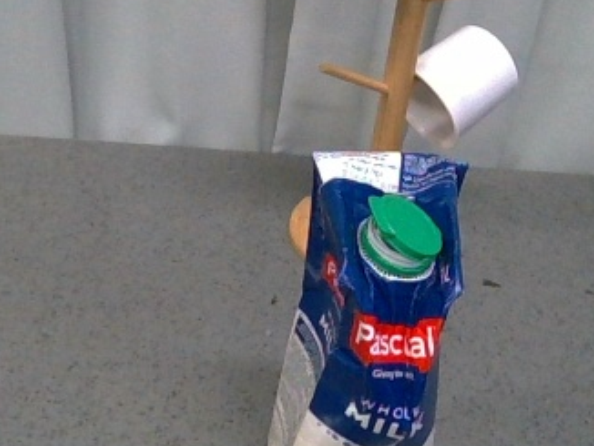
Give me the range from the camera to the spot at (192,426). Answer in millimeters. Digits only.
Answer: 431
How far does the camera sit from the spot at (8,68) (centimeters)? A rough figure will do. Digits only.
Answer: 66
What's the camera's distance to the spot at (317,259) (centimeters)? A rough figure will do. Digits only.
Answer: 32
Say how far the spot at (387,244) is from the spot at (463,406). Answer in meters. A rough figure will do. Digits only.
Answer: 0.23
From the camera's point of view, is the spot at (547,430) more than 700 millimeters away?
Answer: no
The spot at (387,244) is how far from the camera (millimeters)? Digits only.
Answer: 281
